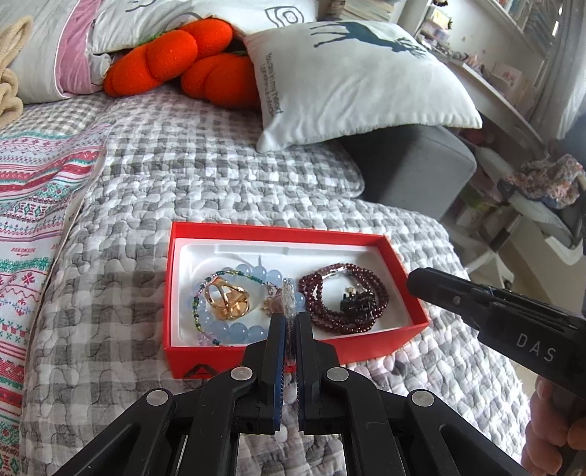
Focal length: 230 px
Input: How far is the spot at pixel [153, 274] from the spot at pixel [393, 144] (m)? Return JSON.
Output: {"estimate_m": 0.399}
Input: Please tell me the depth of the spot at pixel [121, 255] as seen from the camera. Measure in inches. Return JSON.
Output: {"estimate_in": 8.0}
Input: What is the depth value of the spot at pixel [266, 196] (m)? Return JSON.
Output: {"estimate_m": 0.326}
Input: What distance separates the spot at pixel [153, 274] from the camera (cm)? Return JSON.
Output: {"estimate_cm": 20.5}
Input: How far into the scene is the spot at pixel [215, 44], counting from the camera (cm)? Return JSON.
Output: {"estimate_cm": 49.6}
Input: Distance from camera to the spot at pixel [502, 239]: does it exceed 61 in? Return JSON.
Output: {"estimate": false}
